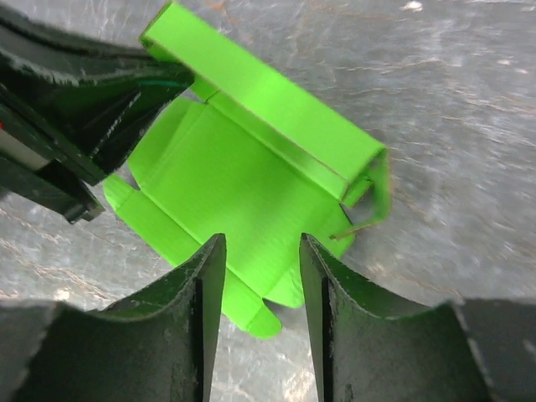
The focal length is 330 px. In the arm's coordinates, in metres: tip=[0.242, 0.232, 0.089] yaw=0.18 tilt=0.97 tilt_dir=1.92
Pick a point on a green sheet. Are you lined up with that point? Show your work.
Green sheet: pixel (257, 163)
Spot straight below the gripper: (287, 235)
Offset right in the picture: about -0.019 m
Offset up in the picture: about 0.049 m
Picture right, in the arm's axes = (cos(yaw), sin(yaw)) = (cos(0.18), sin(0.18)) = (0.984, 0.179)
Picture up, in the arm's axes = (-sin(yaw), cos(yaw)) = (-0.179, 0.984)
Move = offset right * picture right + offset up * picture up = -0.019 * (0.984, 0.179) + 0.049 * (-0.179, 0.984) = (-0.027, 0.045) m
Goal = tip + move = (0.242, 0.232) + (-0.027, 0.045) = (0.215, 0.277) m
Distance to move = sqrt((-0.027)^2 + 0.045^2) = 0.052 m
Lined up (within 0.02 m)? 0.052 >= 0.02, so no
